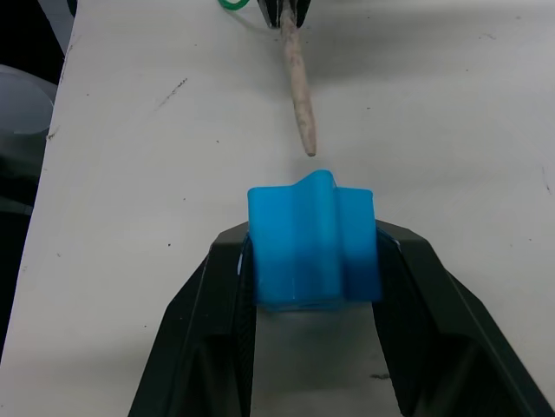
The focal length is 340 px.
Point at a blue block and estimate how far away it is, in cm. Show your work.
Location: (313, 226)
Endpoints: (253, 245), (375, 234)
Span in the image = √((375 − 253)² + (245 − 234)²) = 122 px
Actual span ≈ 2.9 cm
Distance from the camera = focal length × actual span / span in the image = 340 × 2.9 / 122 = 8.1 cm
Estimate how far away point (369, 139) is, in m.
0.12
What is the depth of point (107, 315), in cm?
9.5
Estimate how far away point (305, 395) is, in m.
0.08
